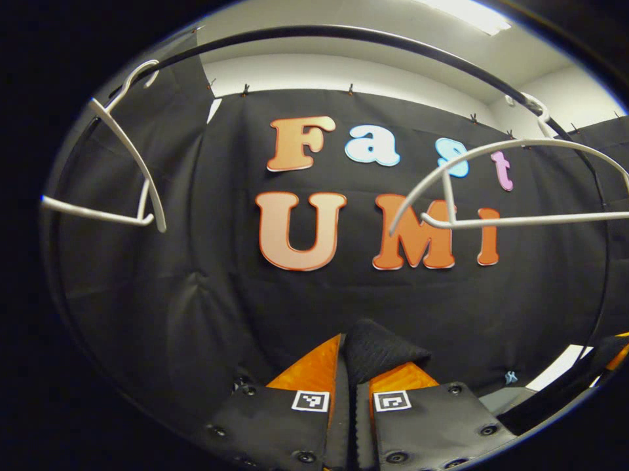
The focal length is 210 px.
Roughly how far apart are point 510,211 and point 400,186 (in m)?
0.548

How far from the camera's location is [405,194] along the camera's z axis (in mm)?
711

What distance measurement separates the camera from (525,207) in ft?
1.951

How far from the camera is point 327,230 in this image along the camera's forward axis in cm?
68.2

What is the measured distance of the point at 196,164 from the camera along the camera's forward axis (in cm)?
74.7

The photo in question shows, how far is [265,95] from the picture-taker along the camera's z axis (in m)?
0.868

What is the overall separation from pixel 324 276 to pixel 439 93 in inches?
60.64

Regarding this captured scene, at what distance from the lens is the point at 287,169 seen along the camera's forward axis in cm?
74.3

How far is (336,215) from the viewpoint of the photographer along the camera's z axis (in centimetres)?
69.3

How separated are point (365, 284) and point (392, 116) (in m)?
0.885

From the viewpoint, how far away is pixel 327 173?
29.12 inches

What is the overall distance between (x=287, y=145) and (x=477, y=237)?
856 millimetres

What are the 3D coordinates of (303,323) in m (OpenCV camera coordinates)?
(-0.048, 0.327, 0.635)

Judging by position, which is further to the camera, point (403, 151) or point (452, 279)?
point (403, 151)

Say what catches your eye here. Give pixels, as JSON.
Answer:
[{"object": "curved rail", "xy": [353, 33]}, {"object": "garment", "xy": [379, 353]}]

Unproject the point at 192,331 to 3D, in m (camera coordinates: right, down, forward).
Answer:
(-0.448, 0.370, 0.575)
